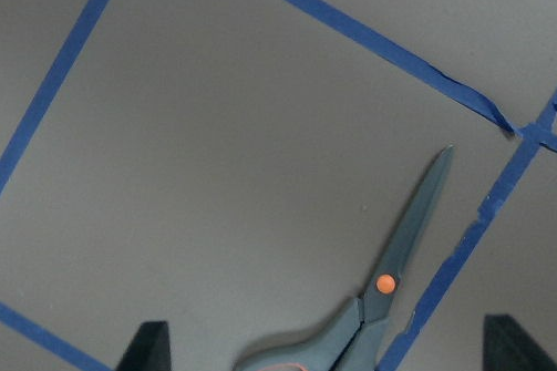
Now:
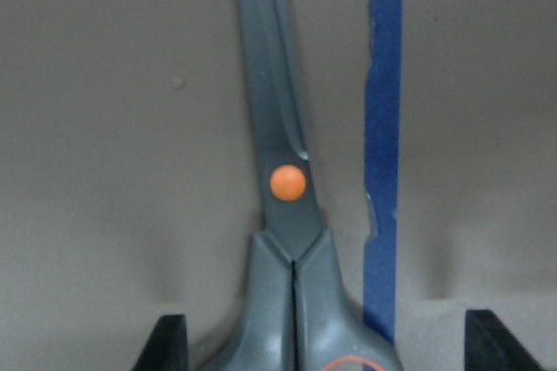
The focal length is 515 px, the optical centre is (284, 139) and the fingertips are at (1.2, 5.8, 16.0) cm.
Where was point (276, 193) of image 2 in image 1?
[377, 285]
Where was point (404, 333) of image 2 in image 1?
out of view
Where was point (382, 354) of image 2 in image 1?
out of view
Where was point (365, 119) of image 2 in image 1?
[434, 276]
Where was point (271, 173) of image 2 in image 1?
[381, 274]
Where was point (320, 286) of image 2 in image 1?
[368, 341]
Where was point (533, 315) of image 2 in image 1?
out of view
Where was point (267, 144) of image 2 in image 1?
[389, 261]
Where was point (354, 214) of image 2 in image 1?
[402, 317]
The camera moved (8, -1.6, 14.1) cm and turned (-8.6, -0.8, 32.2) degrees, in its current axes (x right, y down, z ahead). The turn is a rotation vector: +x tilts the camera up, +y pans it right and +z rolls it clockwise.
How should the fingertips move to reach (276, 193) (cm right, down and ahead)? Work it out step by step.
Match in image 1: (377, 285)
Lens distortion: small
With the camera's turn undone = (377, 285) rotated by (8.6, 0.8, -32.2) degrees = (423, 137)
Shift in x = 423 − 276 = 147 px
Pixels from centre = 423 − 284 = 139 px
Depth = (focal length × move right − pixels from centre × move ahead) ÷ shift = (515 × 8 − 139 × 14.1) ÷ 147 = (4120 − 1959.9) ÷ 147 = 2160.1 ÷ 147 = 14.7 cm
Right of the camera = (x − centre x) × depth ÷ focal length = (276 − 284) × 14.7 ÷ 515 = -0.2 cm
Down from the camera = (y − centre y) × depth ÷ focal length = (193 − 139) × 14.7 ÷ 515 = 1.5 cm
From the fingertips = (right, down, depth) − fingertips = (-0.2, 1.5, 14.7) − (1.2, 5.8, 16.0) = (-1.4, -4.3, -1.3) cm
Is that point where the fingertips would close? no
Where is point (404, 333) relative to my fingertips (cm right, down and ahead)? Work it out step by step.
Match in image 1: out of view, so can't triangulate
Depth ≈ 16.3 cm
Right of the camera = (x − centre x) × depth ÷ focal length = (404 − 284) × 16.3 ÷ 515 = 3.8 cm
Down from the camera = (y − centre y) × depth ÷ focal length = (333 − 139) × 16.3 ÷ 515 = 6.1 cm
From the fingertips = (right, down, depth) − fingertips = (3.8, 6.1, 16.3) − (1.2, 5.8, 16.0) = (2.6, 0.3, 0.3) cm
Is that point where the fingertips would close? maybe
